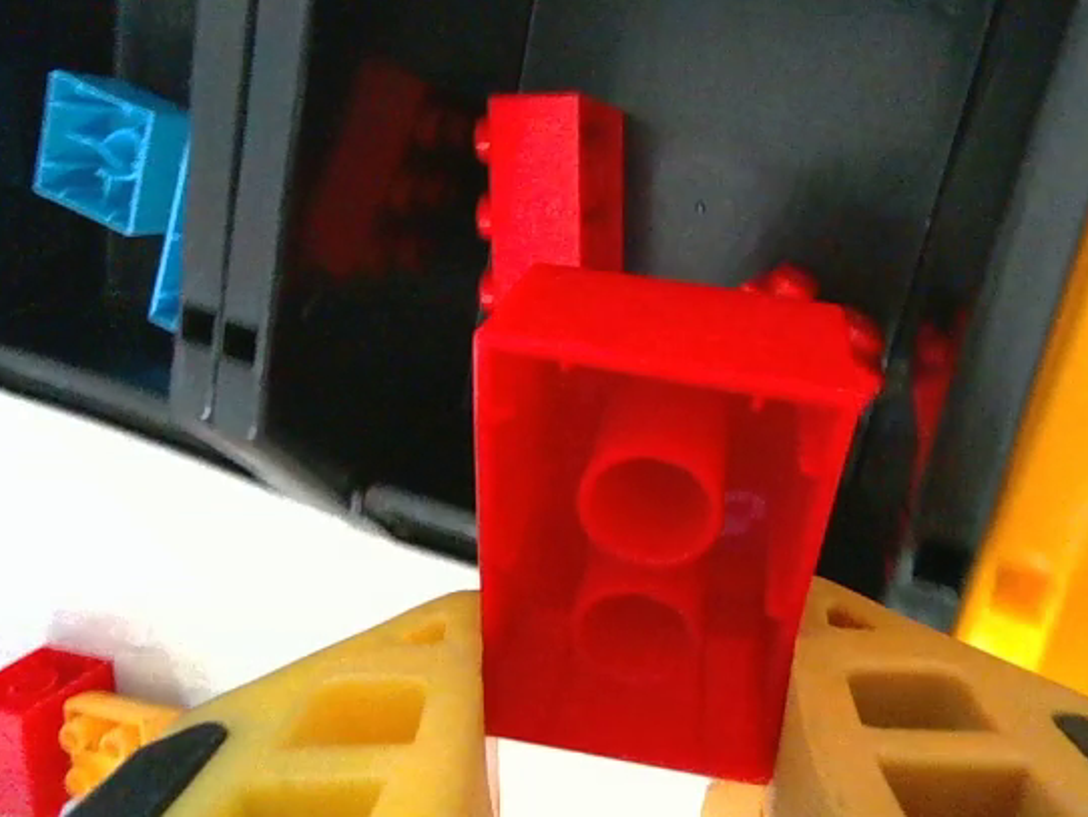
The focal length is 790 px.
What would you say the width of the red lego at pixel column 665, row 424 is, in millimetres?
30 mm
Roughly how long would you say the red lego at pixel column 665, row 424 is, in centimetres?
4.6 cm
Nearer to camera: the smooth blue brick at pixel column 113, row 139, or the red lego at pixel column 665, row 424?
the red lego
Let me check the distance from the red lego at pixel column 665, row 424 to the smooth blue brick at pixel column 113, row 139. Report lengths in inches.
7.9 in
